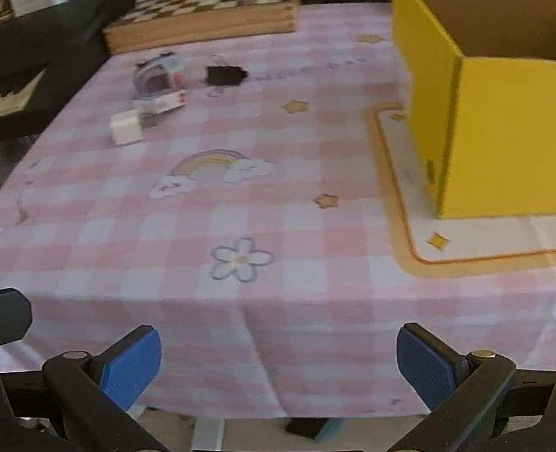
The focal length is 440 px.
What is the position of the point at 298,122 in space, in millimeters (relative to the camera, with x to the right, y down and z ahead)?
(18, -93, 393)

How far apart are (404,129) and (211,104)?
0.643ft

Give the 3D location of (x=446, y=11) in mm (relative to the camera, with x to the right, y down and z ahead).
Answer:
(162, -207, 370)

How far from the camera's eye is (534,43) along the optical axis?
1.243 ft

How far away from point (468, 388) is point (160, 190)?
1.001ft

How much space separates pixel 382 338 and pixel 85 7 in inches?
28.73

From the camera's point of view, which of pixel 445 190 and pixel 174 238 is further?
pixel 174 238

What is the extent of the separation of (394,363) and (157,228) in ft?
0.63

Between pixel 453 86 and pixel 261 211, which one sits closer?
pixel 453 86

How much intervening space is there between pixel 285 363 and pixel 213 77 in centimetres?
32.0

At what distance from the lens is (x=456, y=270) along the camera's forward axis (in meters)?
0.26

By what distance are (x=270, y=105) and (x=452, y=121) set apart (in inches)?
8.87

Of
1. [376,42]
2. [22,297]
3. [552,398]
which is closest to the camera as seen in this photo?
[552,398]

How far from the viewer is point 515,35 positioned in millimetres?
377

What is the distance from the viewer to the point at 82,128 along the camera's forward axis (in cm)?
44.8

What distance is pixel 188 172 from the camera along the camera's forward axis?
359 millimetres

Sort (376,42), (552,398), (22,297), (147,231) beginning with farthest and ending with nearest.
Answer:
(376,42)
(147,231)
(22,297)
(552,398)

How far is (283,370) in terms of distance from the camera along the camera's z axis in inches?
12.06

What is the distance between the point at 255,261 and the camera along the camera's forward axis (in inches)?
11.01

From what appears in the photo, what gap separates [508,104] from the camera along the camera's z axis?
219mm

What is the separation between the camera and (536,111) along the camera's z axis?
220 mm

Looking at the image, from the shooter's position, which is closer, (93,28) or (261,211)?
(261,211)

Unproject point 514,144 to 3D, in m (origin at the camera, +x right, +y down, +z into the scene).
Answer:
(0.142, -0.049, 0.238)
